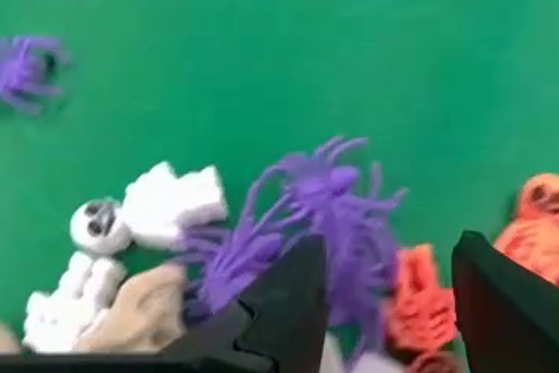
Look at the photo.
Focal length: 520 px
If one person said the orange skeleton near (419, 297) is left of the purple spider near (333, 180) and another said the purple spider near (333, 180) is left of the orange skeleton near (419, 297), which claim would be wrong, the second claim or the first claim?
the first claim
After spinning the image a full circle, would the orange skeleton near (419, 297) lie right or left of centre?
right
